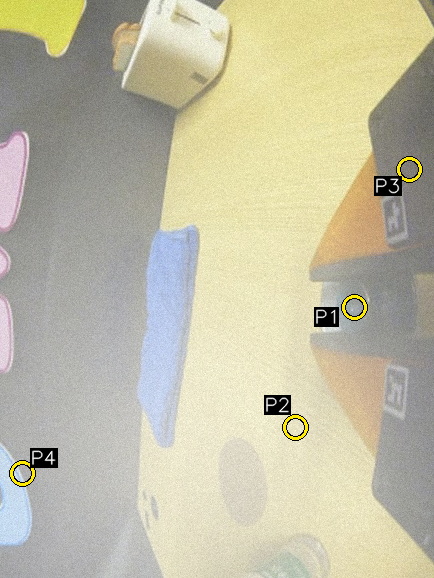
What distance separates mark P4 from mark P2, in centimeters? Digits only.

55.8

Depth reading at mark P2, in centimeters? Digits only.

24.4

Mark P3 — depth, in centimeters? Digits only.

6.1

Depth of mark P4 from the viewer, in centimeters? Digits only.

39.9

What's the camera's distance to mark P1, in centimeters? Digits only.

11.4

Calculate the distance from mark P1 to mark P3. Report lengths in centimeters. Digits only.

6.5

